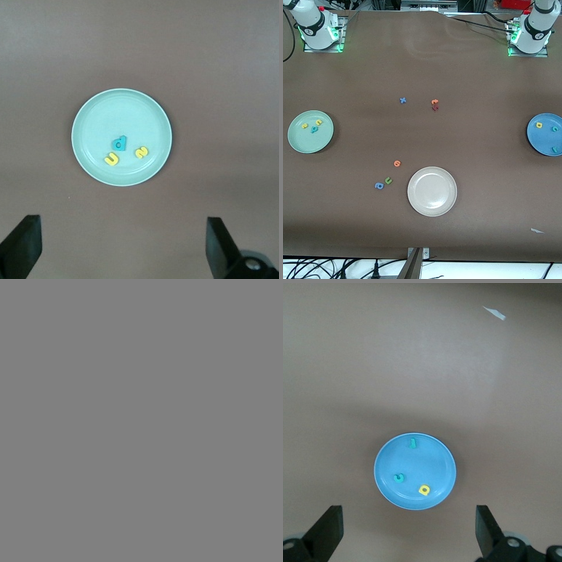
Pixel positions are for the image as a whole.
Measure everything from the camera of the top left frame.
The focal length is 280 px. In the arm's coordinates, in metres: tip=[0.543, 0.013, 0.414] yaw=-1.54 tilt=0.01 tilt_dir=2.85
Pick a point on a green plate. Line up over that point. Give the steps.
Green plate: at (114, 115)
Spot straight below the gripper: (138, 124)
Gap right in the image ≈ -0.048 m
Gap up in the image ≈ 0.020 m
Image right, in the arm's axes = (cos(yaw), sin(yaw)) = (cos(-1.54), sin(-1.54)) = (0.031, -1.000)
Image up, in the arm's axes = (-sin(yaw), cos(yaw)) = (1.000, 0.031)
Move = gap right * image right + gap up * image up = -0.048 * (0.031, -1.000) + 0.020 * (1.000, 0.031) = (0.019, 0.049) m
New position = tip + move = (0.543, 0.013) + (0.019, 0.049) = (0.562, 0.062) m
Length of the move = sqrt(0.019^2 + 0.049^2) = 0.053 m
Already lined up (within 0.02 m)? 0.053 >= 0.02, so no
